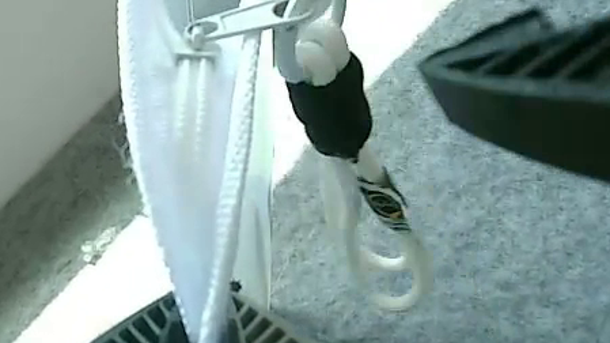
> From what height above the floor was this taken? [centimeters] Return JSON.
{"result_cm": 25.6}
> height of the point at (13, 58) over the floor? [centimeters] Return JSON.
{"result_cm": 7.7}
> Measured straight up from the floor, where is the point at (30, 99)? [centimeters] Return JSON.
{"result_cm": 4.5}
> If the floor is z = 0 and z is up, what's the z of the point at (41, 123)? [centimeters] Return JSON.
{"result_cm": 2.5}
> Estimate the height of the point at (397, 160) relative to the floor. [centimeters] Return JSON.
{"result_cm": 0.0}
